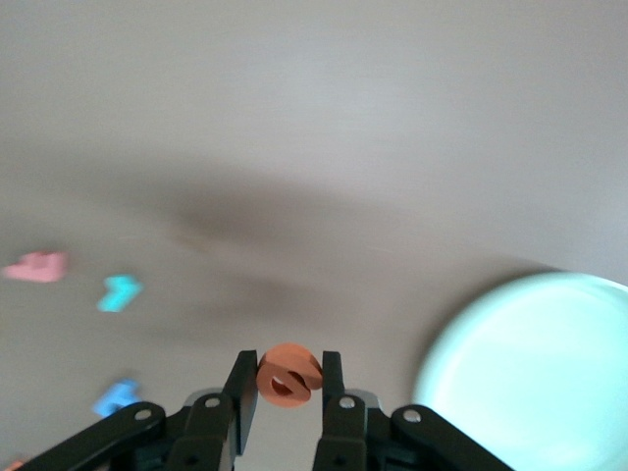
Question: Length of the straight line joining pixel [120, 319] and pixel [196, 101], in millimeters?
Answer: Roughly 163 mm

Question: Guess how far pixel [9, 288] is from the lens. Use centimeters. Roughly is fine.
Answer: Roughly 26 cm

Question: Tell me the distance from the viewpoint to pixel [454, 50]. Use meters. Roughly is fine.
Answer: Roughly 0.24 m

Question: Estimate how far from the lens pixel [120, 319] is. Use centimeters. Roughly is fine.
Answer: Roughly 27 cm

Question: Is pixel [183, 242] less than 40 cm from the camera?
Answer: Yes

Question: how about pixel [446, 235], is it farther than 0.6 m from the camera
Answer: No

